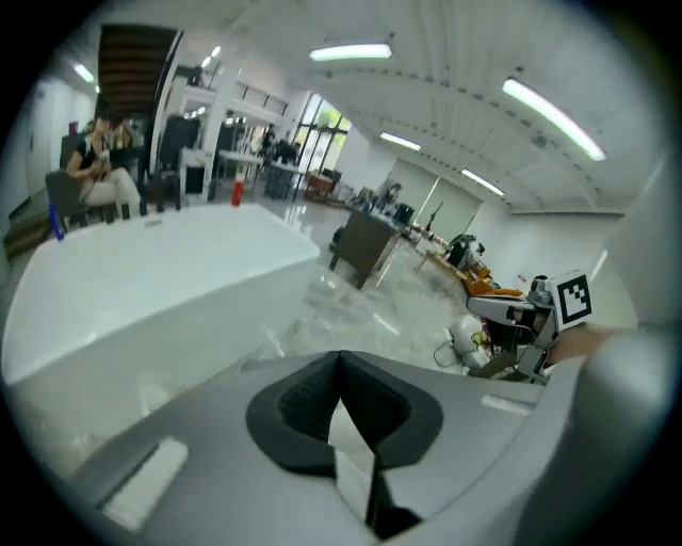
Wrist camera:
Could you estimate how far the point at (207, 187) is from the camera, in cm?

183.1 centimeters, roughly.

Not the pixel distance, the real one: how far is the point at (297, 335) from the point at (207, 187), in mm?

It's about 2533 millimeters.

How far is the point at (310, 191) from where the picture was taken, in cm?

426.3 centimeters.

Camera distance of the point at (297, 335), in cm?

Depth: 104.1 centimeters.

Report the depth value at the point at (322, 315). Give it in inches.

Somewhere near 50.0 inches.

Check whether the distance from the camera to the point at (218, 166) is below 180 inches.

yep

